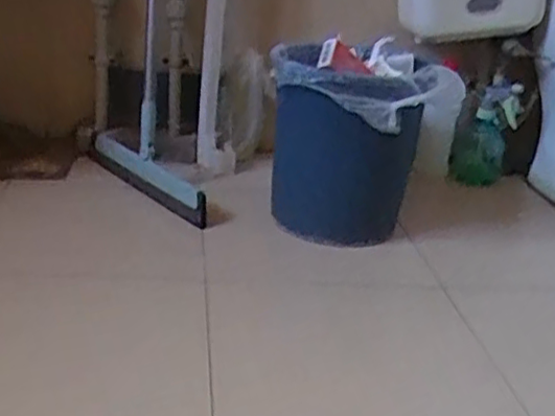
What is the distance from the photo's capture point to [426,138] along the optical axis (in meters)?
1.12

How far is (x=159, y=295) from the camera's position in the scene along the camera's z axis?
32.08 inches

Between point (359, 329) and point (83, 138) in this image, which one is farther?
point (83, 138)

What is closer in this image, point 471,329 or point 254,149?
point 471,329

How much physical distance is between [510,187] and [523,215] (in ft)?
0.29

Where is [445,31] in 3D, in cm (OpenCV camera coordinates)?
(25.1, -26.3, 104.0)

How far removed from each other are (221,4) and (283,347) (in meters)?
0.48

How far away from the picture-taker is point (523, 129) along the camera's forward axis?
1.19m

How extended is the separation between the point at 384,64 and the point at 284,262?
0.30 meters

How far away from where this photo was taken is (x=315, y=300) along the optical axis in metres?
0.86

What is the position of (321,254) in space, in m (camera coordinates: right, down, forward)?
(0.060, 0.063, 0.944)

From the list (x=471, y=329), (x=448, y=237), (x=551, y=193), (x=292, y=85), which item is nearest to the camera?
(x=471, y=329)

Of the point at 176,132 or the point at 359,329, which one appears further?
the point at 176,132

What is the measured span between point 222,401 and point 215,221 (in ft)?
1.24

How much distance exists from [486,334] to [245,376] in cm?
27.6

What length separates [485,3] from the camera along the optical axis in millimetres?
1055

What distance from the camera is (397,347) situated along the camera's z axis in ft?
2.47

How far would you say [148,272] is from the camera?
2.746 feet

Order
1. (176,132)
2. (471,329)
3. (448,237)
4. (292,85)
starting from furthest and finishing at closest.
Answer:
(176,132) > (448,237) > (292,85) > (471,329)

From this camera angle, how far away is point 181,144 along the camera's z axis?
1.16 m

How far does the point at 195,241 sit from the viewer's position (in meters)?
0.93

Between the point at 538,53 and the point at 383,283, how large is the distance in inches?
19.86

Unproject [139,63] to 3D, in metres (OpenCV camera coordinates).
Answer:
(-0.293, -0.308, 1.453)
